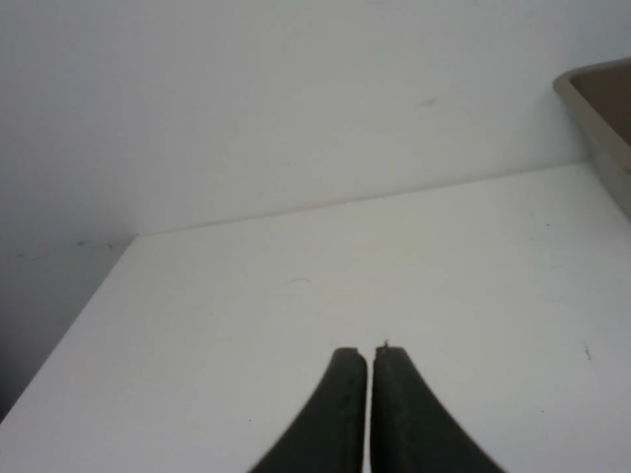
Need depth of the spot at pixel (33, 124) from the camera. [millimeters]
Roughly 600 millimeters.
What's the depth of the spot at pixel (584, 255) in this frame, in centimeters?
Roughly 43.5 centimeters.
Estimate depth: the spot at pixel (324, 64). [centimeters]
Roughly 54.1 centimeters.
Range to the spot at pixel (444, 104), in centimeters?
Roughly 55.0 centimeters.
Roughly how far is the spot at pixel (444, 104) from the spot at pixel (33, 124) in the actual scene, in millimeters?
Roughly 395 millimeters.
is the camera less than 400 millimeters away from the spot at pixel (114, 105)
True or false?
False.
